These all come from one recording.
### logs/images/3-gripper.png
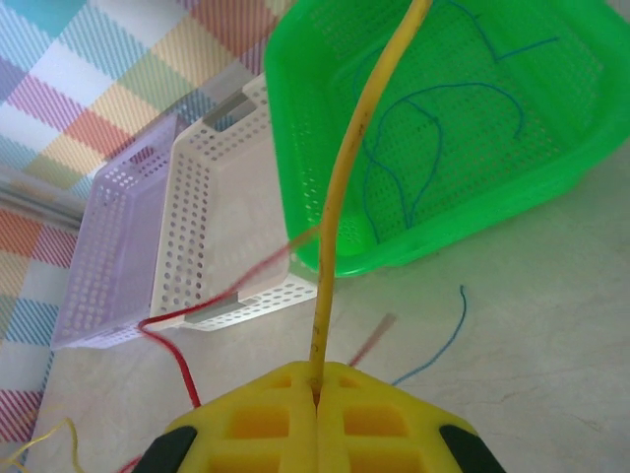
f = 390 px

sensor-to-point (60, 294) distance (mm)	849
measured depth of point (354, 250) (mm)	371
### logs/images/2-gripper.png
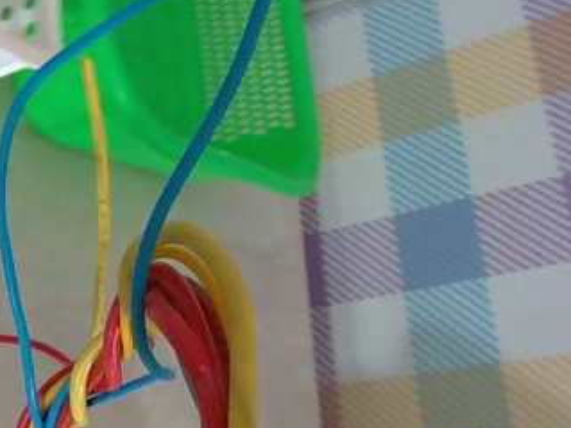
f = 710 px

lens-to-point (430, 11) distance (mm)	841
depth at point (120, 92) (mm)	336
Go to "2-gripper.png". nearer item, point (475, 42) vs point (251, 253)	point (251, 253)
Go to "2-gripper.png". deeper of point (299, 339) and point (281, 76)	point (299, 339)
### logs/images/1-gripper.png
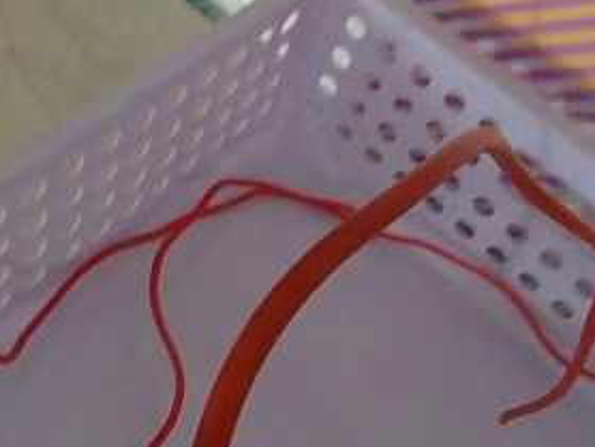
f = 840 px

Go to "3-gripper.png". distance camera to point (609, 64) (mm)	232
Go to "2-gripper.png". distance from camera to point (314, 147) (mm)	553
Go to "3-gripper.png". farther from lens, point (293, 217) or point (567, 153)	point (293, 217)
